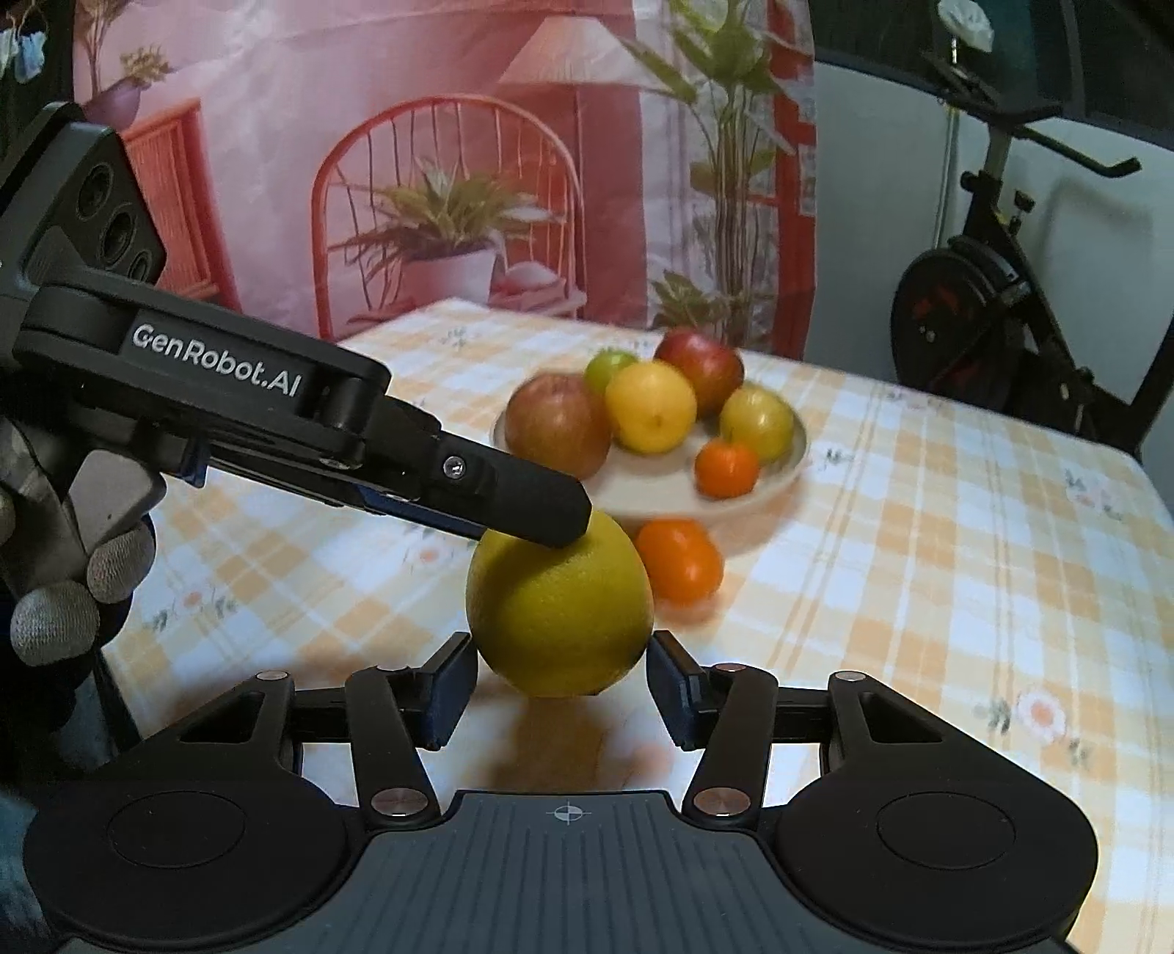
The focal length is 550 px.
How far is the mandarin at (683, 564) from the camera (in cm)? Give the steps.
Actual size ≈ 4.2 cm
Edge pixels: (666, 518), (699, 606)
Size in pixels = √((699 − 666)² + (606 − 518)²) = 94 px
Distance from the camera = focal length × actual size ÷ size in pixels = 550 × 4.2 ÷ 94 = 24.6 cm
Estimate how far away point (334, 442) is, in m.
0.088
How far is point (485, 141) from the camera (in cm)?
65.3
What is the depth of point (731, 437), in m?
0.313
